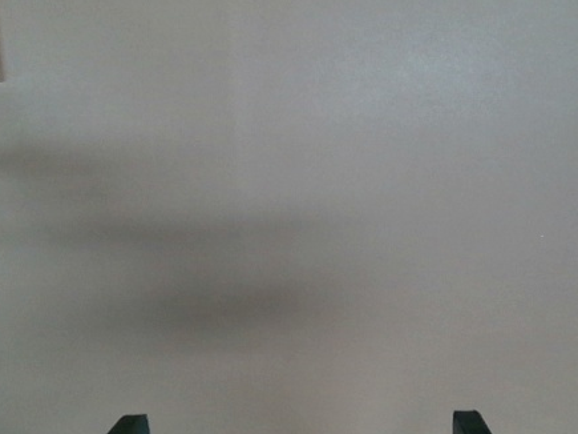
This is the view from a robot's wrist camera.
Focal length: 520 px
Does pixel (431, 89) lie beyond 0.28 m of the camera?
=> yes
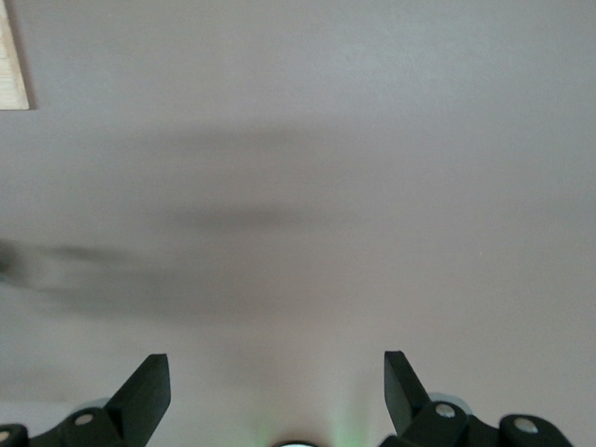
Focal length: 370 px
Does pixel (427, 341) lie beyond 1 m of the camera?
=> no
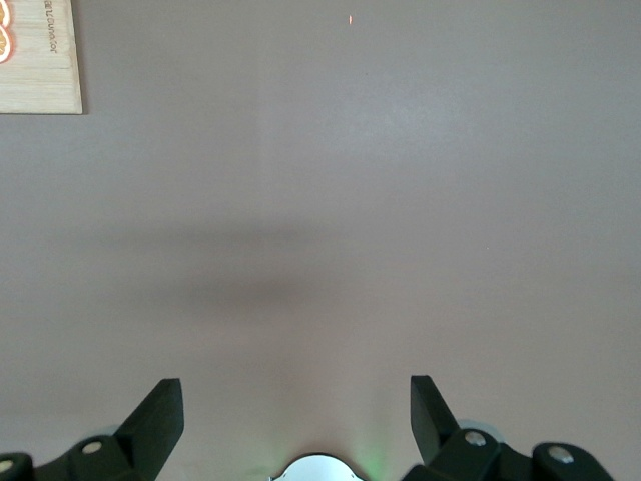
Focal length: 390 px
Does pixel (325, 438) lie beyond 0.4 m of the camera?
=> yes
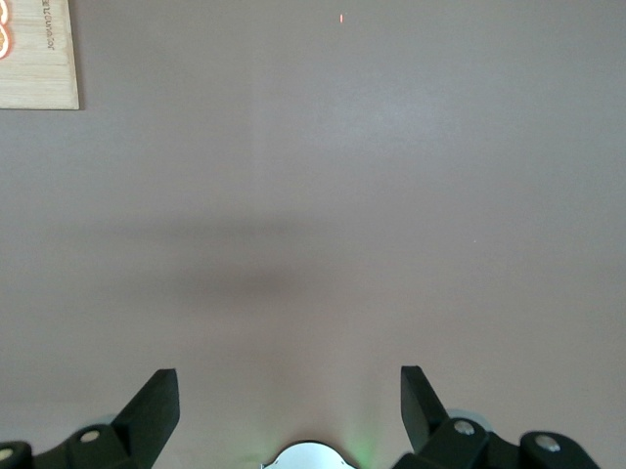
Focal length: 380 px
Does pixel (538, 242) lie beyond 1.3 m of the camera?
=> no
